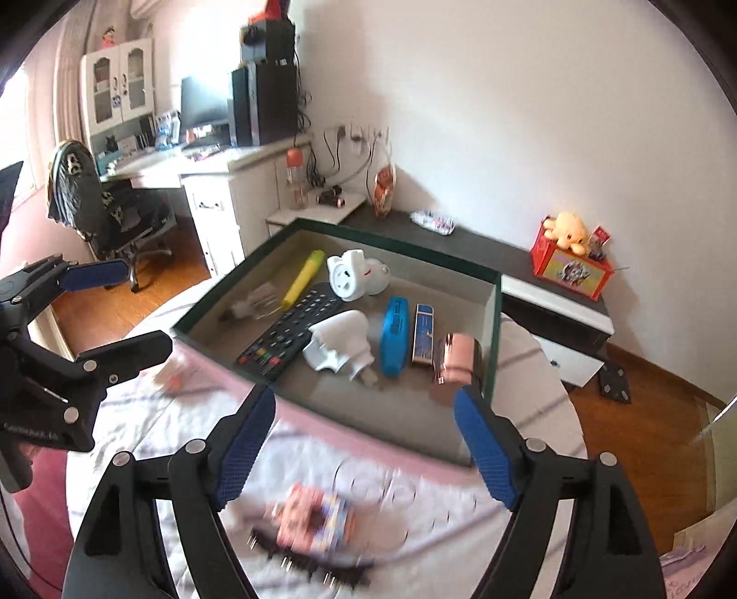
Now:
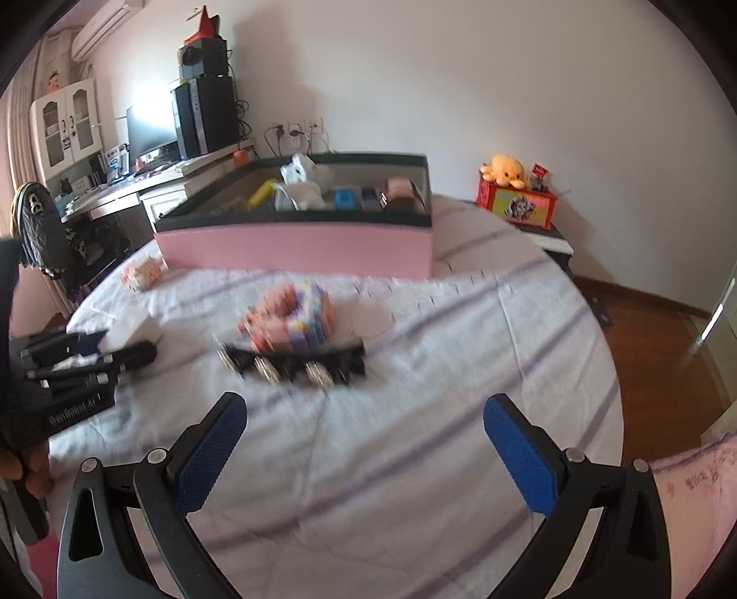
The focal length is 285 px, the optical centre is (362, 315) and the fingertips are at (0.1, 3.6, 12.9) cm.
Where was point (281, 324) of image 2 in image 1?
[305, 541]
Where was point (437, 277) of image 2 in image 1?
[462, 484]
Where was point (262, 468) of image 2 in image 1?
out of view
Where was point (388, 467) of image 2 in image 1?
out of view
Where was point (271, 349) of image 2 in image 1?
[294, 549]
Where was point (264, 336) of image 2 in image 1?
[289, 543]
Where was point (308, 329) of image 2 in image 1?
[328, 548]
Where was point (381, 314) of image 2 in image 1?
[397, 529]
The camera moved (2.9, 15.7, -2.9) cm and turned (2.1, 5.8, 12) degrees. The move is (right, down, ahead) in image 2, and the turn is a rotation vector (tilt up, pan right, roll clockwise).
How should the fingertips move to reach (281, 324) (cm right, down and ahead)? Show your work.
Match in image 1: (305, 541)
Lens distortion: too large to triangulate
Depth ≈ 16.4 cm
Right of the camera = (x - centre x) · depth / focal length = (281 - 362) · 16.4 / 285 = -4.7 cm
Down from the camera = (y - centre y) · depth / focal length = (324 - 315) · 16.4 / 285 = 0.5 cm
From the fingertips = (right, down, depth) - fingertips = (-4.7, 0.5, 16.4) - (0.1, 3.6, 12.9) = (-4.8, -3.1, 3.5) cm
Would closing now pinch that exact spot? no
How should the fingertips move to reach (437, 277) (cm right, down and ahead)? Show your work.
Match in image 1: (462, 484)
Lens distortion: too large to triangulate
Depth ≈ 22.3 cm
Right of the camera ≈ 6.0 cm
Down from the camera ≈ -3.1 cm
From the fingertips = (right, down, depth) - fingertips = (6.0, -3.1, 22.3) - (0.1, 3.6, 12.9) = (5.9, -6.7, 9.4) cm
Would closing now pinch that exact spot? no
